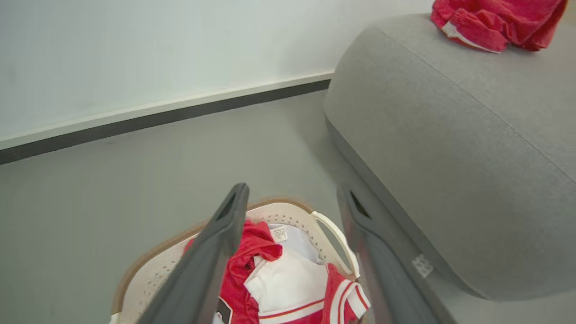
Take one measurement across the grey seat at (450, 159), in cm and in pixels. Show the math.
Actual span ≈ 44.0 cm
Edge pixels: (450, 41), (450, 279)
Span in pixels = 279 - 41 = 238 px
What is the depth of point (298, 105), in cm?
75.1
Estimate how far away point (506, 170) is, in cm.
28.6
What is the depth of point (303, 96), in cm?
78.6
